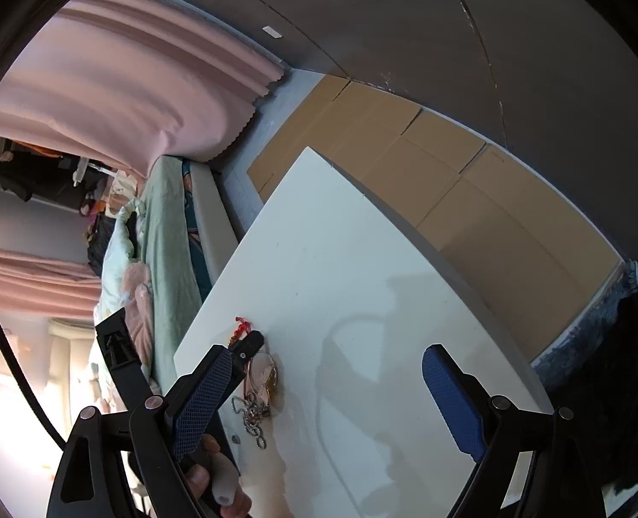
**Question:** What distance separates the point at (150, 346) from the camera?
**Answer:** Roughly 20.1 inches.

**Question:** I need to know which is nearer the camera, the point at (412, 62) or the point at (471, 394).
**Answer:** The point at (471, 394).

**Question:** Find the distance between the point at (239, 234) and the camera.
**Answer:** Roughly 42.7 inches.

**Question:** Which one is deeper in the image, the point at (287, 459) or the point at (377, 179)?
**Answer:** The point at (377, 179).

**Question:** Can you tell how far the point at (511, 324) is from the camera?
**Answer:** Roughly 16.2 inches.

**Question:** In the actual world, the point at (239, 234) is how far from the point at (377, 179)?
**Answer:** Roughly 25.0 inches.

